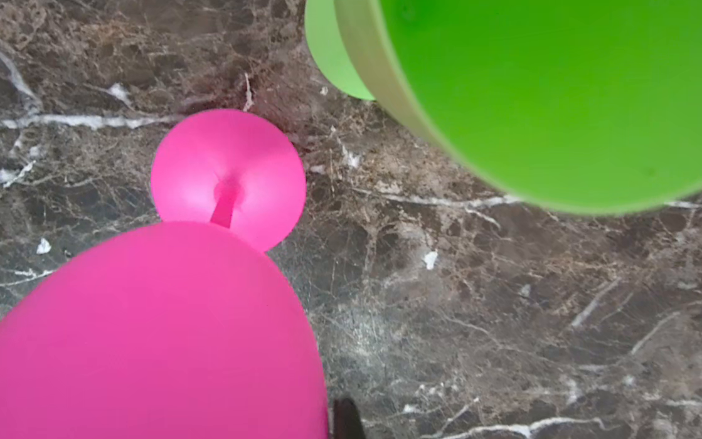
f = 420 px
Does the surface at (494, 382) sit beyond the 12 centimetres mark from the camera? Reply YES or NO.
YES
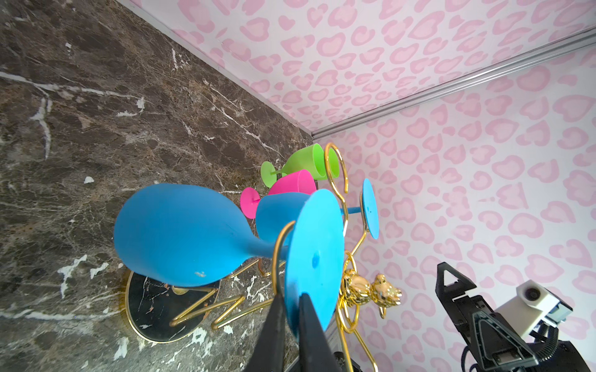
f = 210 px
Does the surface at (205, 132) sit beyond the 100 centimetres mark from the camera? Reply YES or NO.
NO
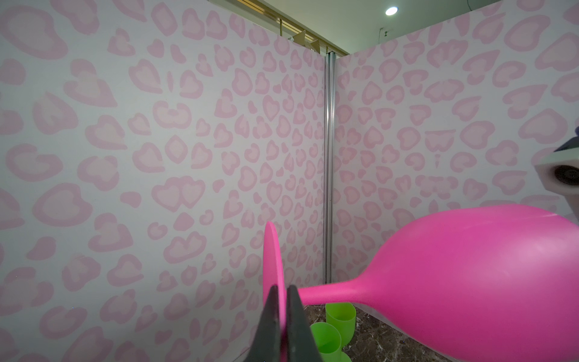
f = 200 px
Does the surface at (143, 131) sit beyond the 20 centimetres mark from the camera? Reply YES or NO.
YES
